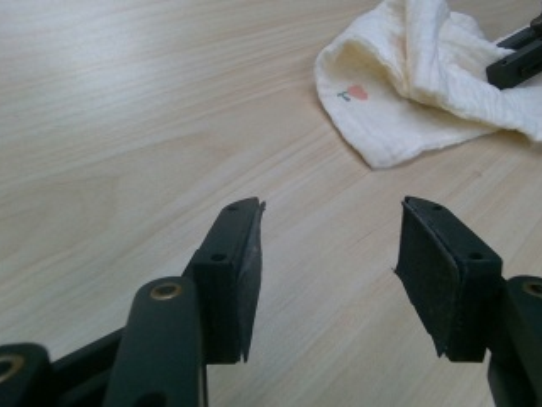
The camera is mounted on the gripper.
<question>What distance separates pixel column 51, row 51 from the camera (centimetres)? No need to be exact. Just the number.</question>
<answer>21</answer>
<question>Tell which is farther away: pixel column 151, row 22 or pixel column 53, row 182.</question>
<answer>pixel column 151, row 22</answer>
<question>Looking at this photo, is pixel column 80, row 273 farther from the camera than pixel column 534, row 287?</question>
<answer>Yep.</answer>
